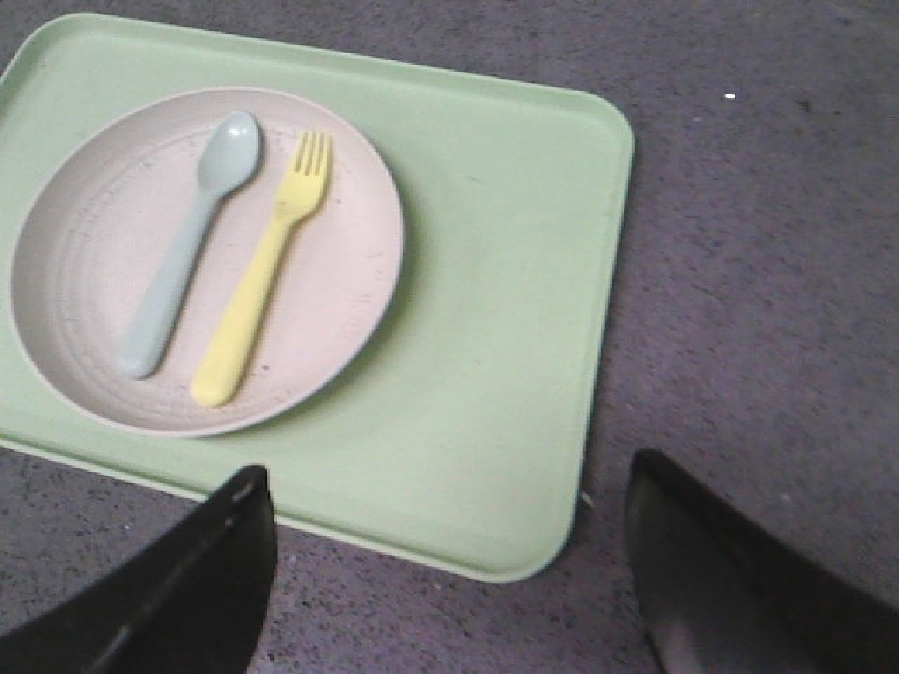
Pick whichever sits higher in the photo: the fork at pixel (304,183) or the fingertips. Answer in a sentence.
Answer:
In the photo, the fork at pixel (304,183) appears higher than the fingertips.
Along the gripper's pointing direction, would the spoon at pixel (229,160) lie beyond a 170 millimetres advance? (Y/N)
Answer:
Y.
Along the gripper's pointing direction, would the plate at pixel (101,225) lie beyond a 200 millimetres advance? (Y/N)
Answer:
Y.
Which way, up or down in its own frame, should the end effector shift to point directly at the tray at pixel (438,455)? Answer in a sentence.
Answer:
In the gripper frame, the vertical direction toward the tray at pixel (438,455) is down.
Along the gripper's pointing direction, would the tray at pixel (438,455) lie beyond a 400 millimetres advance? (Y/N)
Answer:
N.
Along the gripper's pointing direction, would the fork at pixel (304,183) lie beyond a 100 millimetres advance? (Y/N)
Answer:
Y.
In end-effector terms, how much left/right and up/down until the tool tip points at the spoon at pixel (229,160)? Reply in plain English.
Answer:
Needs 125 millimetres to the left and 19 millimetres up to point at the spoon at pixel (229,160).
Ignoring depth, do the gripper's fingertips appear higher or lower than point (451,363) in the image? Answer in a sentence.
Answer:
The gripper's fingertips are lower in the image.
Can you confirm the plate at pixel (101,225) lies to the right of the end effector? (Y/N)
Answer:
N.
